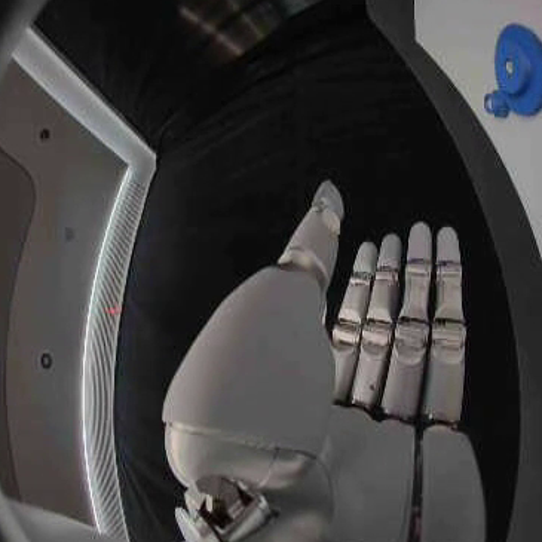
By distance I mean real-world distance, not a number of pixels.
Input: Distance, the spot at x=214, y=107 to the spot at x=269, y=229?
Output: About 112.9 centimetres
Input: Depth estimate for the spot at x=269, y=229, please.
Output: About 81.8 centimetres
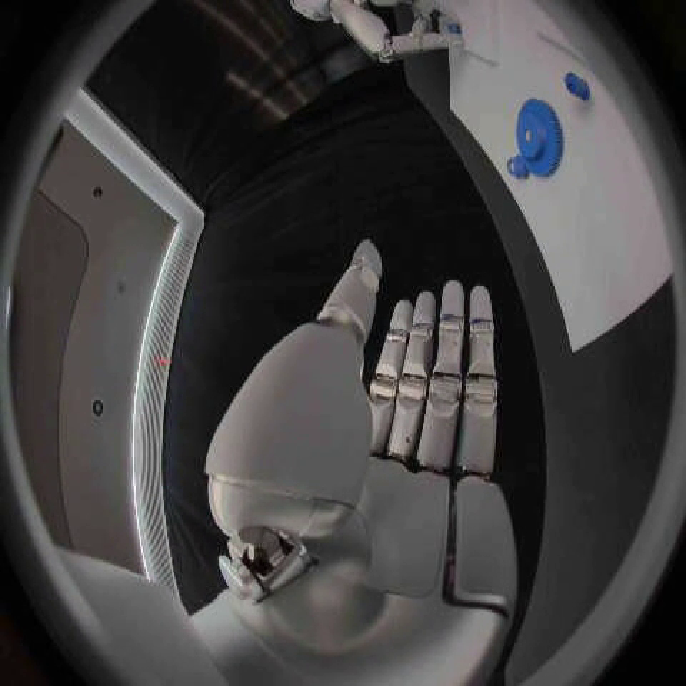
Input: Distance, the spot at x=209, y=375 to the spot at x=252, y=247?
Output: About 64.4 centimetres
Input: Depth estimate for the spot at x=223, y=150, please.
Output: About 103.1 centimetres
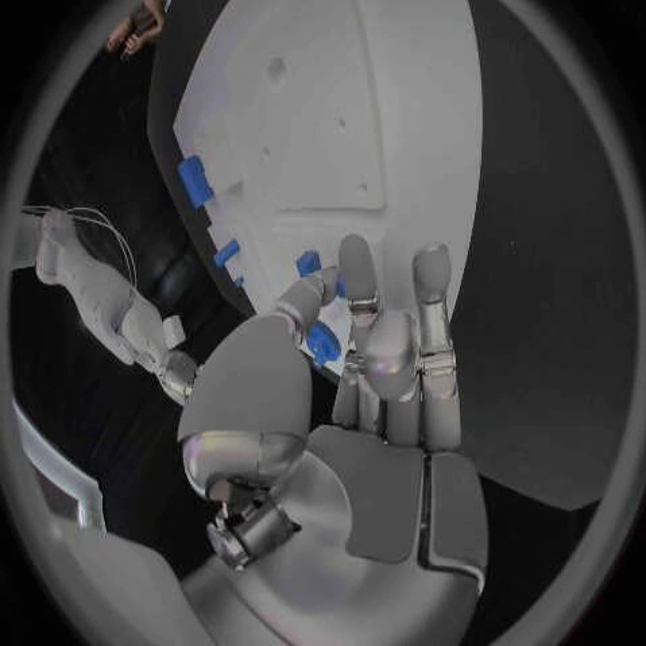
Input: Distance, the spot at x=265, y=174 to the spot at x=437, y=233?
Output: About 13.8 centimetres
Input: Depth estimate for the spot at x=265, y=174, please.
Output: About 13.3 centimetres
